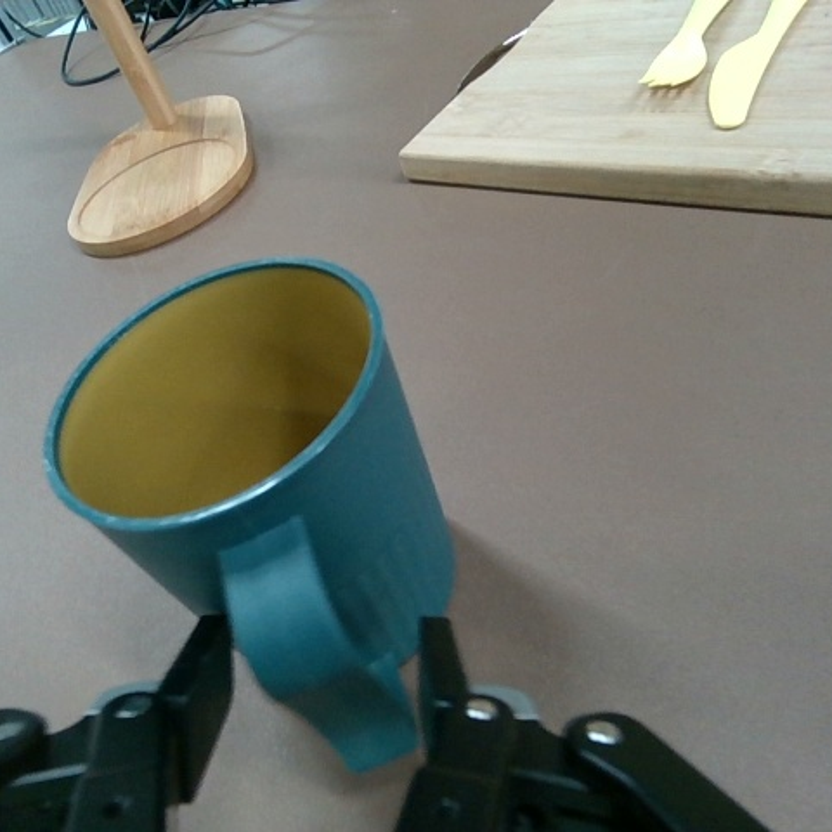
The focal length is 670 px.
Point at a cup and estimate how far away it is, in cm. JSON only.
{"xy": [233, 434], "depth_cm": 19.9}
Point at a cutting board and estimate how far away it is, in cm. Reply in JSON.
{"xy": [560, 120], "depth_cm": 34.2}
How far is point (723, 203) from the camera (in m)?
0.283
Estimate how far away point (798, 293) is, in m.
0.240
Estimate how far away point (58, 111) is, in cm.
72.3
